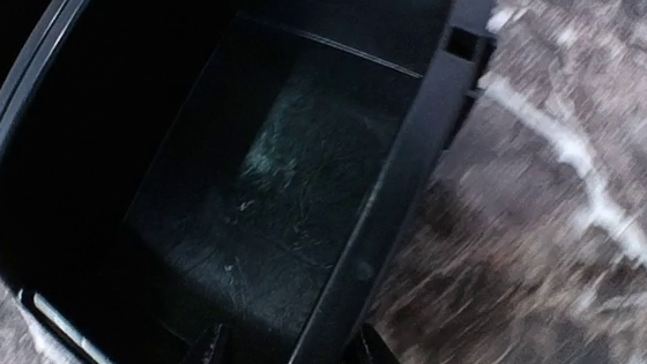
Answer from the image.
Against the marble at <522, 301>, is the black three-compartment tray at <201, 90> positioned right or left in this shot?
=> Left
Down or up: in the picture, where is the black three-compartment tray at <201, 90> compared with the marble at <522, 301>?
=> Up
